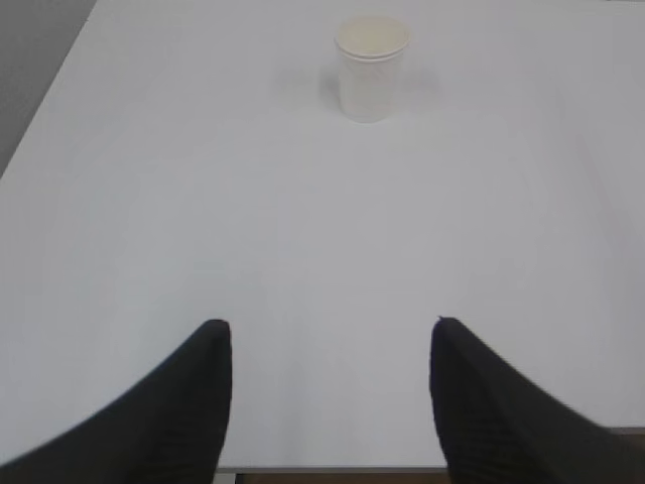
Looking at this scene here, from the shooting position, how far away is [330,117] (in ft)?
1.725

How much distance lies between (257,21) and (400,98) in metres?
0.226

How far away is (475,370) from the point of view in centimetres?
9.4

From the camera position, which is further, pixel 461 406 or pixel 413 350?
pixel 413 350

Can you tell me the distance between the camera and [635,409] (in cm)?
33.8

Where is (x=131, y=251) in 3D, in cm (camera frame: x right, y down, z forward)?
(-15.9, 2.2, 41.5)

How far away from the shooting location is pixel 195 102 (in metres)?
0.537

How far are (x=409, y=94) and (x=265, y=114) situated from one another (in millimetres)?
162

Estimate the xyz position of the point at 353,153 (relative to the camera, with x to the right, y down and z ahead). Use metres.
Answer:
(0.030, -0.071, 0.493)

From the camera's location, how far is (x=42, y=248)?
1.366 feet

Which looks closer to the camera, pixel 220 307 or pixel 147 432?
pixel 147 432

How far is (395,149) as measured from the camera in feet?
1.632

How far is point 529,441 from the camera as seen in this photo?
0.074 m

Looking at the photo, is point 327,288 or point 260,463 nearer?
point 260,463

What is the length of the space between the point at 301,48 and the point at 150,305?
368mm

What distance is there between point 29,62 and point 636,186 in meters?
0.781

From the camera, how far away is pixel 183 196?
45.3 centimetres

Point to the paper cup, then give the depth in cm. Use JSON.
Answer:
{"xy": [372, 69], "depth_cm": 46.5}
